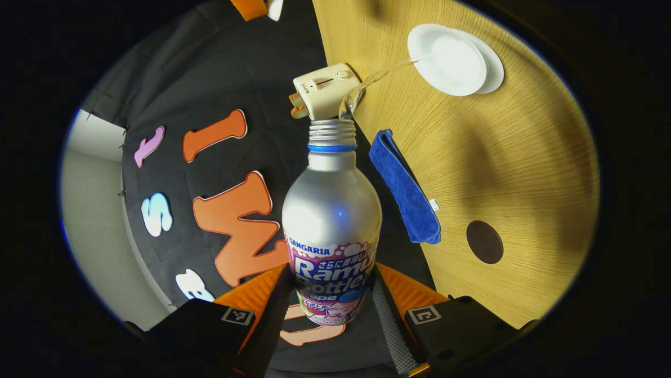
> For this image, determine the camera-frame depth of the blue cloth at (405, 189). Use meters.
approximately 0.478 meters
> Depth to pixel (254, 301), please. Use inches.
approximately 3.1 inches
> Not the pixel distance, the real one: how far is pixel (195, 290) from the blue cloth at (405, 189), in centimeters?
approximately 94.9 centimeters
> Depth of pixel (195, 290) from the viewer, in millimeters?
approximately 480 millimeters
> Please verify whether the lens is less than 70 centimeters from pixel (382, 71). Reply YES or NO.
YES
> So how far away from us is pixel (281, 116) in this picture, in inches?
approximately 24.8 inches
